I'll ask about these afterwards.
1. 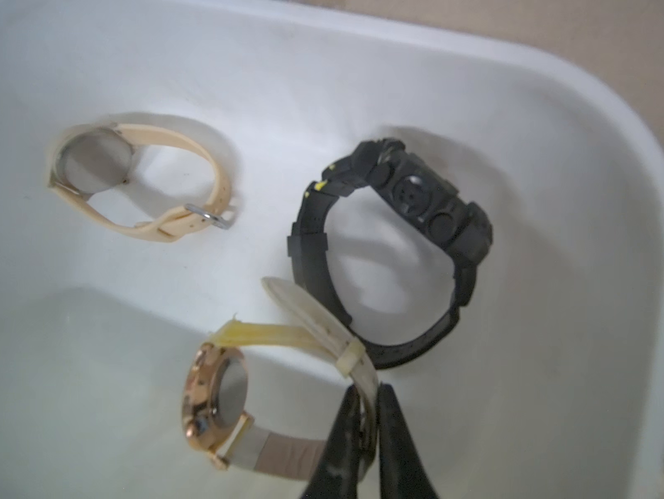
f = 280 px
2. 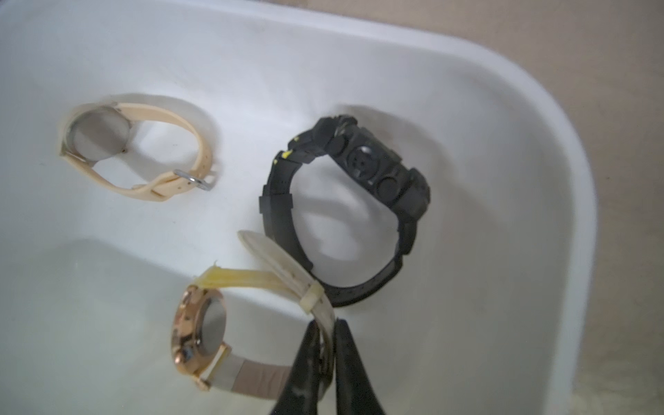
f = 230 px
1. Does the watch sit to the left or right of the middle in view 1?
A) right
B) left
B
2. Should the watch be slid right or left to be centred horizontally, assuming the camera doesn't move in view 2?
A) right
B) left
A
